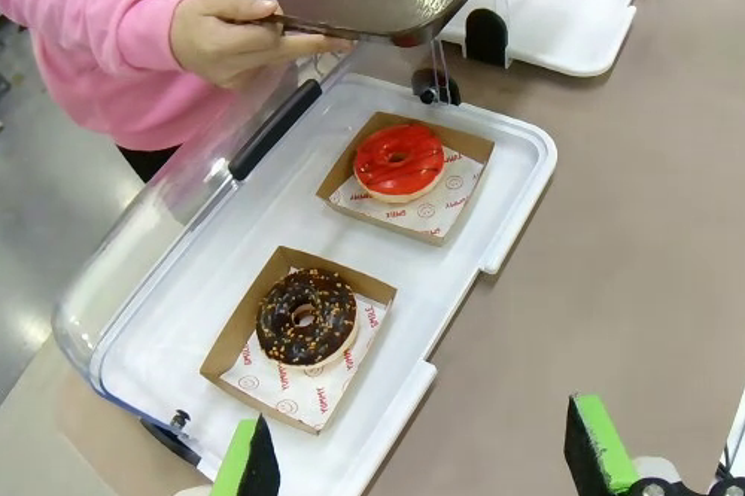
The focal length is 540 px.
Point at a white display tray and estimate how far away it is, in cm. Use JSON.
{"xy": [152, 350], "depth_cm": 49.6}
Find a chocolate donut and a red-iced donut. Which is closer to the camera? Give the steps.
Chocolate donut: at (307, 312), depth ≈ 46.2 cm
Red-iced donut: at (400, 163), depth ≈ 53.1 cm
Depths: 46.2 < 53.1
Closer: chocolate donut
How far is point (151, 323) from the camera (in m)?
0.512
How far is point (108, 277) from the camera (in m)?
0.335
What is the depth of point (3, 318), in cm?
168.4
